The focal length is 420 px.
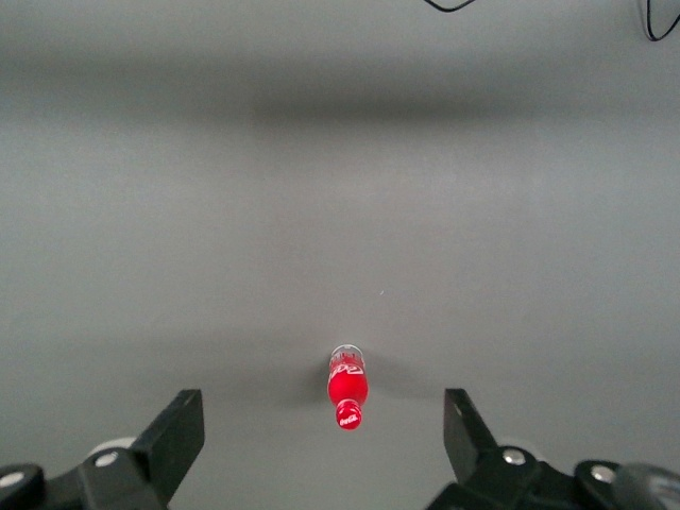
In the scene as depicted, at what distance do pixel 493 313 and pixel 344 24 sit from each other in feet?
1.531

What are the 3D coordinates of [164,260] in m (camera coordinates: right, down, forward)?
(-0.267, 0.013, 0.619)

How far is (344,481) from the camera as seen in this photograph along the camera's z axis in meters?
0.659

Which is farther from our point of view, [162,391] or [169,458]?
[162,391]

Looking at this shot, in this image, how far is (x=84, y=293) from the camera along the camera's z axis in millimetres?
624

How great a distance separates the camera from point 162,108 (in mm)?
599

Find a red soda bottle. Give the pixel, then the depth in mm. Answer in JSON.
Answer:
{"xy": [345, 388], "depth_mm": 536}

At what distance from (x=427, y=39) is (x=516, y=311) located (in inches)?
16.25

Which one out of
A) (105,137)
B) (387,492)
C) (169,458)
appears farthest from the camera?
(387,492)

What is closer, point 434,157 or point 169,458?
point 169,458

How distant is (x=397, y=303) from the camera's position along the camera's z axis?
62.9 cm

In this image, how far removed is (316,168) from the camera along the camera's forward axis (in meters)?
0.611

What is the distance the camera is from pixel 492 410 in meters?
0.655

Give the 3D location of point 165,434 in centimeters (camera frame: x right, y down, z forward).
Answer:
(-4.8, 4.9, 11.3)

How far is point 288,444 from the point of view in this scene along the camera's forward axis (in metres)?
0.649

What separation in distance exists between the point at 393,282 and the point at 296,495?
0.370 m

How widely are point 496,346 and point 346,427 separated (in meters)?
0.276

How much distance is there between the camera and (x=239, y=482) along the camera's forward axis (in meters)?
0.660
